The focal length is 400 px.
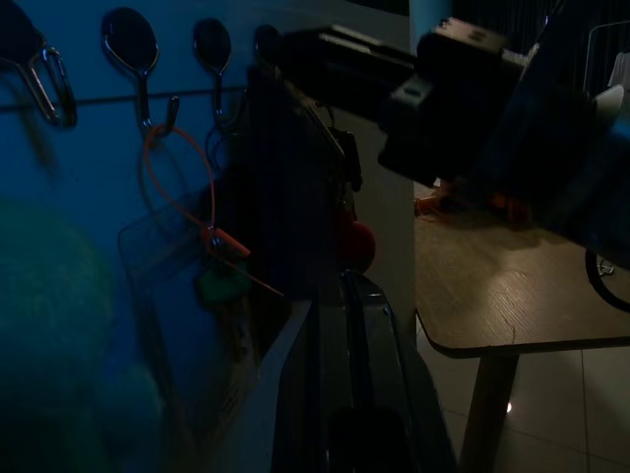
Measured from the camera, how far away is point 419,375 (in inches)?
2.94

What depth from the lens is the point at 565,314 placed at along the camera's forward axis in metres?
0.459

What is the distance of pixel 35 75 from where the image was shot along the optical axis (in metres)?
0.103

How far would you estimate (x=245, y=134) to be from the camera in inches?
7.48

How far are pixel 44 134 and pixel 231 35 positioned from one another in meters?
0.098

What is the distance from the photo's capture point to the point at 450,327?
45.2cm

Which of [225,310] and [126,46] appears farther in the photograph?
[225,310]

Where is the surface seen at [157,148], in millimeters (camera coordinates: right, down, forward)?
(-58, -33, 145)

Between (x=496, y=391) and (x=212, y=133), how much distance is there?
56.4 centimetres

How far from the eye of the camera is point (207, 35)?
16.2 centimetres

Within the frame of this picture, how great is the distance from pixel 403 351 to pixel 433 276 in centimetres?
50.8

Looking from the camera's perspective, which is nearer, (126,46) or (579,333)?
(126,46)

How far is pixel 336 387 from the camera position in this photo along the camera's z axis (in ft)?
0.231

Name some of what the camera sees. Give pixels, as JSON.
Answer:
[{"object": "red bead", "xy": [354, 243]}]

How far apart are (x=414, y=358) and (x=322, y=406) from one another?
2.2 cm

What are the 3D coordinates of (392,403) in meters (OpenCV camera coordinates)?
(0.014, 0.029, 0.068)

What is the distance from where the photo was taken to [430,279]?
0.556 m
